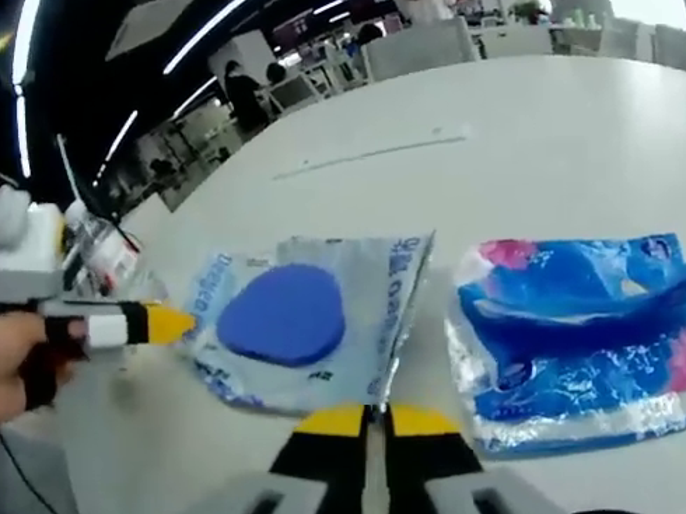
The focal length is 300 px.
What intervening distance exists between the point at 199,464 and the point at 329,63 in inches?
150.17

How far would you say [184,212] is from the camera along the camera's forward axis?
2.111 ft

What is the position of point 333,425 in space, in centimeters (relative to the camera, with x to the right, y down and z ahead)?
(-0.4, 6.0, 9.3)

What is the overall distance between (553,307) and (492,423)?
5.1cm

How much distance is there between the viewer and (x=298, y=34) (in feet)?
8.733

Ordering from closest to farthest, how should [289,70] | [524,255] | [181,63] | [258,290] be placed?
[524,255] < [258,290] < [289,70] < [181,63]

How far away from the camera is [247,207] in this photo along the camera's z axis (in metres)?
0.409

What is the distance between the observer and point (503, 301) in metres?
0.102

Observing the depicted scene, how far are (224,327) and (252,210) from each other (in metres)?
0.218

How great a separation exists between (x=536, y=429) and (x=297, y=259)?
0.188 metres

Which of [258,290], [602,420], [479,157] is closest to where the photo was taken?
[602,420]

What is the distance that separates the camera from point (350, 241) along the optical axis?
0.653 ft

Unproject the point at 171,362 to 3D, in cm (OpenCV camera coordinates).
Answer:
(-16.3, 9.4, 22.8)

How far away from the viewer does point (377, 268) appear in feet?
0.551

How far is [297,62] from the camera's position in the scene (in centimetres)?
297.8

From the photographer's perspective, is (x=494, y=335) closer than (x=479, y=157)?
Yes

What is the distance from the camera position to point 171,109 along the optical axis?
436.7 cm

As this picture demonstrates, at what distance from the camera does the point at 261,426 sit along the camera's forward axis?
14.3 centimetres

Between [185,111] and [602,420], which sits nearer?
[602,420]

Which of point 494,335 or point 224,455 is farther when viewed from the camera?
point 224,455

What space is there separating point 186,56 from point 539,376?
6.178 meters

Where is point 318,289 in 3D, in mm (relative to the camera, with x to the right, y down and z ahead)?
(-16, 20, 185)

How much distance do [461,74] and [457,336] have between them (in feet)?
2.185
